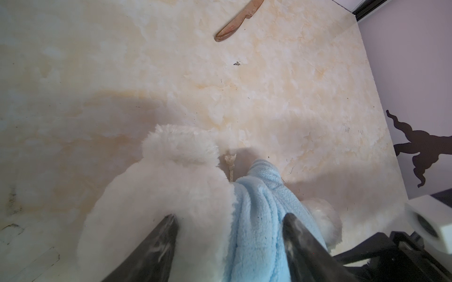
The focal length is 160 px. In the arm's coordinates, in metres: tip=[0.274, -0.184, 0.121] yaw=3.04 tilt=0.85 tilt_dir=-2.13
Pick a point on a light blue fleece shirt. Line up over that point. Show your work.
Light blue fleece shirt: at (256, 260)
Going straight down, the gripper lands at: (223, 223)
Offset right in the image: about 0.026 m
Offset up in the image: about -0.024 m
Image right, in the arm's axes = (cos(yaw), sin(yaw)) = (cos(3.04), sin(3.04)) = (-0.995, 0.101)
Image up, in the arm's axes = (-sin(yaw), cos(yaw)) = (-0.101, -0.995)
Move = offset right * image right + offset up * image up = 0.026 * (-0.995, 0.101) + (-0.024) * (-0.101, -0.995) = (-0.023, 0.027) m
Goal = tip + move = (0.274, -0.184) + (-0.023, 0.027) = (0.251, -0.157) m
Length of the move = sqrt((-0.023)^2 + 0.027^2) = 0.035 m
Already lined up (within 0.02 m)? 0.035 >= 0.02, so no
